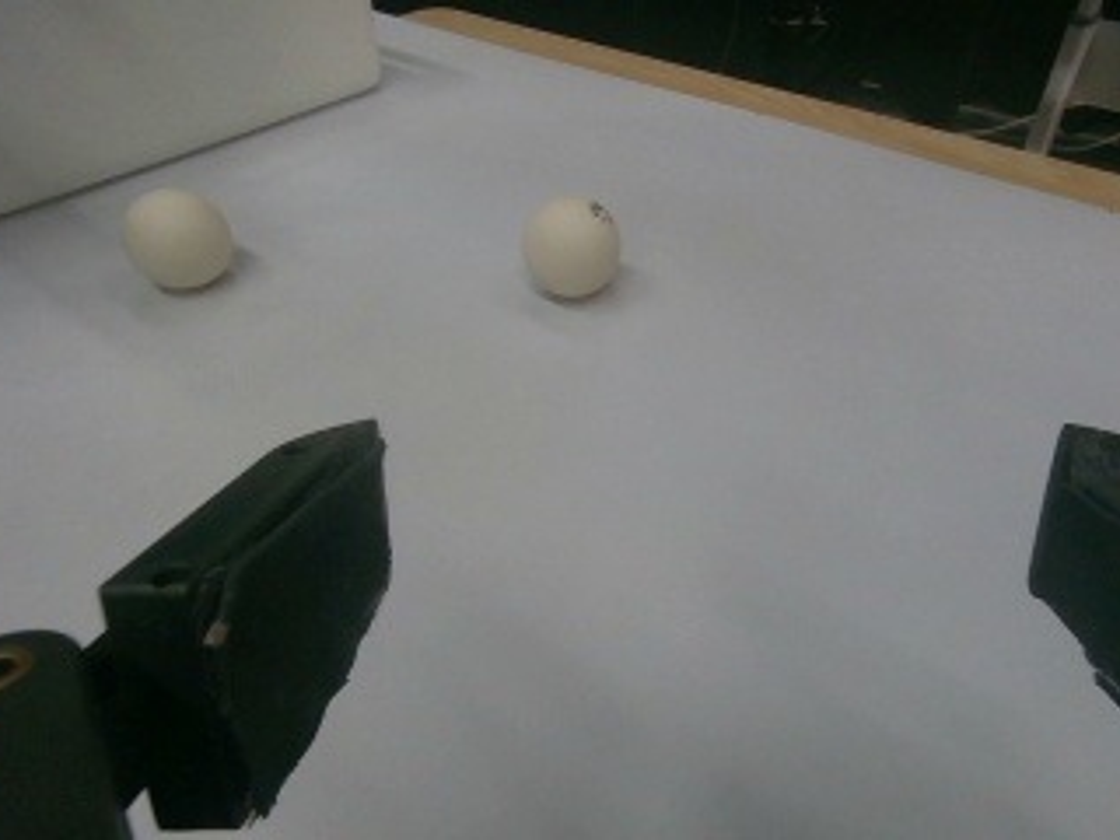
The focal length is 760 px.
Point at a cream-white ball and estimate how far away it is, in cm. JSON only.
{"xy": [176, 232], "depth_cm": 29.5}
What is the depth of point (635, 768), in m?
0.176
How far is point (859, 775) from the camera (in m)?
0.175
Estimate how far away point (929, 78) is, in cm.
173.9
